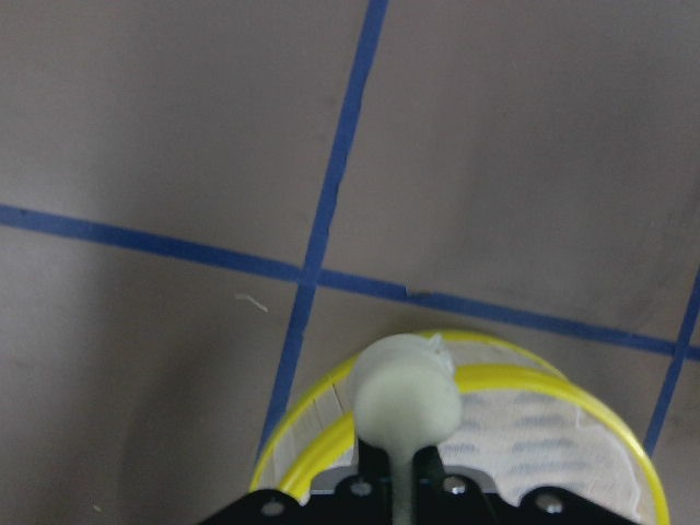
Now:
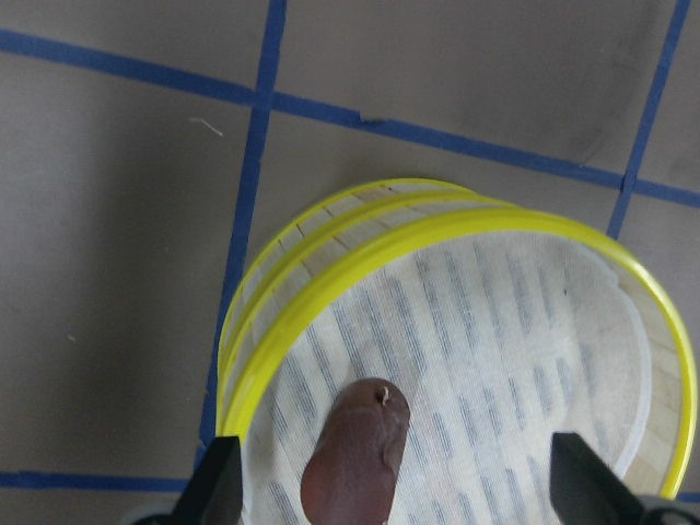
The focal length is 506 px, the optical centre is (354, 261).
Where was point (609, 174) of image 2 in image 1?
[661, 341]
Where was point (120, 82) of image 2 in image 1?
[170, 262]
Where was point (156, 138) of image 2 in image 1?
[201, 314]
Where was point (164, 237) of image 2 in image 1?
[202, 411]
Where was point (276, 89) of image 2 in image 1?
[323, 266]
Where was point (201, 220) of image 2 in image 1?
[240, 393]
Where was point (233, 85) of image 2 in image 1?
[281, 263]
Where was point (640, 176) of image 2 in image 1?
[692, 343]
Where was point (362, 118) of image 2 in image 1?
[408, 292]
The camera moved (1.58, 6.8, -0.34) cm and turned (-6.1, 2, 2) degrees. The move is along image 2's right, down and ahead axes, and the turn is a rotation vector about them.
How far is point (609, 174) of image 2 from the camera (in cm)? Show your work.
Match in image 1: (661, 341)
Lens distortion: small
Without the rotation = (661, 341) rotated by (6.1, -2, -2) degrees = (636, 275)
Shift in y = 275 - 174 = 101 px
Pixels from centre = 275 - 261 = 14 px
Depth = (focal length * move down - pixels from centre * move ahead) / shift = (506 * 6.8 - 14 * (-0.34)) / 101 = (3440.8 - (-4.76)) / 101 = 3445.56 / 101 = 34.1 cm
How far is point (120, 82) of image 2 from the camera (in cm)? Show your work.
Match in image 1: (170, 262)
Lens distortion: small
Without the rotation = (170, 262) rotated by (6.1, -2, -2) degrees = (148, 214)
Shift in y = 214 - 82 = 132 px
Pixels from centre = 214 - 261 = -47 px
Depth = (focal length * move down - pixels from centre * move ahead) / shift = (506 * 6.8 - (-47) * (-0.34)) / 132 = (3440.8 - 15.98) / 132 = 3424.82 / 132 = 25.9 cm
